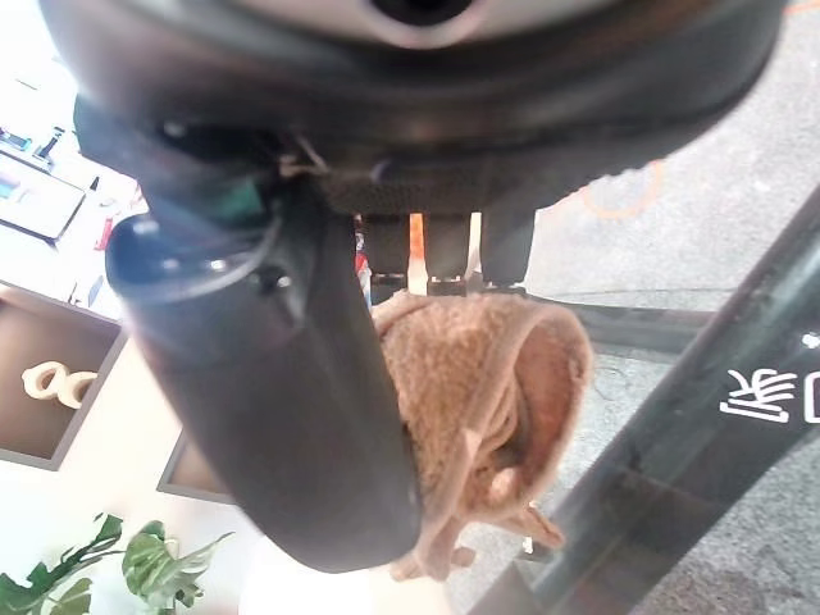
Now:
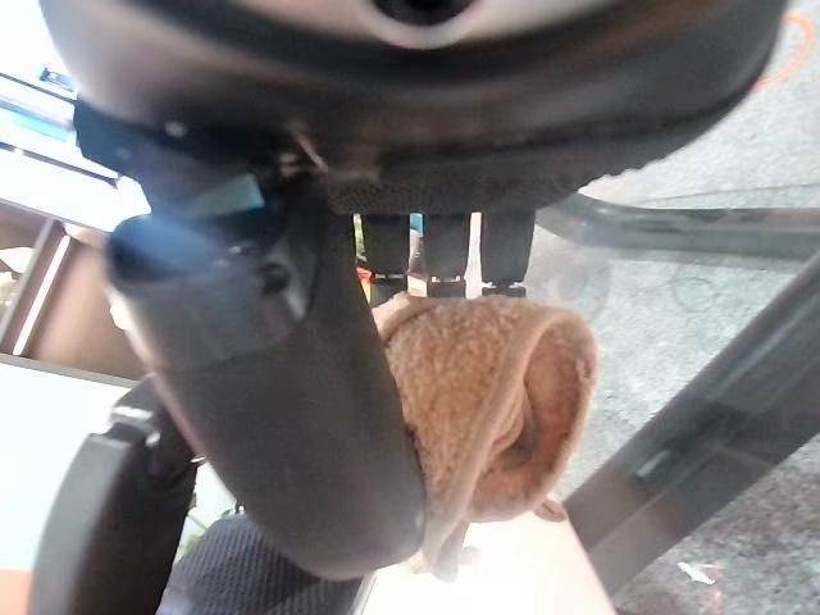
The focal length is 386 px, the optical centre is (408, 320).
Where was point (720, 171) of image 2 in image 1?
[625, 272]
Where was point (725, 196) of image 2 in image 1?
[630, 295]
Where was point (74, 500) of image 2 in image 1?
out of view
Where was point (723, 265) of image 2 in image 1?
[631, 357]
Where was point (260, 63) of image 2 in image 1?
on the gripper
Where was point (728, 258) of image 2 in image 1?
[635, 351]
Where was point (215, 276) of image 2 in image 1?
moved
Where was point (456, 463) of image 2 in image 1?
moved
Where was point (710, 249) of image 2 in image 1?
[619, 342]
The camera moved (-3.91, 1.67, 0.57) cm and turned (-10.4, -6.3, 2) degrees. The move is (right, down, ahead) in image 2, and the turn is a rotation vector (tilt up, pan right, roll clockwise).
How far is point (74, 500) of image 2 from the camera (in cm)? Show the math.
In image 1: out of view, so can't triangulate
Depth by eye: about 11.4 cm
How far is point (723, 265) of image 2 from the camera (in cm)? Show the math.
In image 1: (631, 357)
Lens distortion: small
Corrected for the turn = (631, 357) rotated by (10.4, 6.3, -2) degrees = (692, 278)
Disparity in x = 692 - 723 = -31 px
Pixels from centre = 692 - 408 = 284 px
Depth = (focal length * move right - pixels from centre * move ahead) / disparity = (386 * (-3.91) - 284 * 0.57) / (-31) = (-1509.26 - 161.88) / (-31) = -1671.14 / (-31) = 53.9 cm
